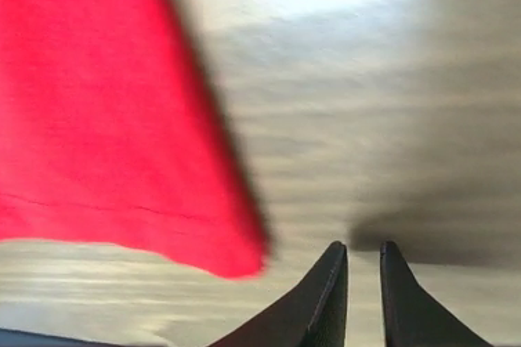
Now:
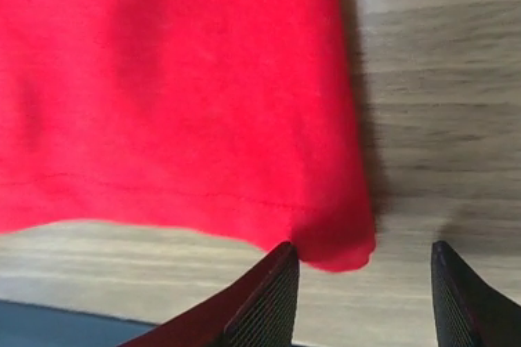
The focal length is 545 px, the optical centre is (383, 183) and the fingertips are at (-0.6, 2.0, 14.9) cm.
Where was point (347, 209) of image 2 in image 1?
[230, 216]
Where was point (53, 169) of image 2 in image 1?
out of view
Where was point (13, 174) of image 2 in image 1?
out of view
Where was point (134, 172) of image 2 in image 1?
[55, 189]
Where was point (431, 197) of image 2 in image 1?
[304, 203]
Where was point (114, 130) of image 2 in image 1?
[30, 151]
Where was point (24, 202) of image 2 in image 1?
out of view
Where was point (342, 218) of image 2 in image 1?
[228, 225]
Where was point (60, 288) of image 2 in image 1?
[32, 312]
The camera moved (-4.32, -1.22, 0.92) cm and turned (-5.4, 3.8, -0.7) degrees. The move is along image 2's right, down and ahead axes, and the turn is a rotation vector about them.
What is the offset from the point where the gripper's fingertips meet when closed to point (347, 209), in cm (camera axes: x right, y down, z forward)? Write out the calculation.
Match in image 1: (230, 216)
Lens distortion: small
With the camera's turn undone = (230, 216) rotated by (5.4, -3.8, 0.7) degrees = (190, 163)
Disparity in x = 190 - 347 = -157 px
Pixels from centre = 190 - 383 = -193 px
Depth = (focal length * move right - pixels from centre * move ahead) / disparity = (545 * (-4.32) - (-193) * 0.92) / (-157) = (-2354.4 - (-177.56)) / (-157) = -2176.84 / (-157) = 13.9 cm
Right of the camera = (x - centre x) * depth / focal length = (347 - 383) * 13.9 / 545 = -0.9 cm
Down from the camera = (y - centre y) * depth / focal length = (209 - 183) * 13.9 / 545 = 0.7 cm
From the fingertips = (right, down, depth) - fingertips = (-0.9, 0.7, 13.9) - (-0.6, 2.0, 14.9) = (-0.3, -1.3, -1.0) cm
If I closed now, would that point be between the fingertips? maybe
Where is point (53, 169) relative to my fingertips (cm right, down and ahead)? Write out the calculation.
Match in image 1: out of view, so can't triangulate
Depth ~ 15.8 cm
Right of the camera = (x - centre x) * depth / focal length = (53 - 383) * 15.8 / 545 = -9.6 cm
Down from the camera = (y - centre y) * depth / focal length = (169 - 183) * 15.8 / 545 = -0.4 cm
From the fingertips = (right, down, depth) - fingertips = (-9.6, -0.4, 15.8) - (-0.6, 2.0, 14.9) = (-9.0, -2.4, 0.9) cm
If I closed now, would that point be between the fingertips? no
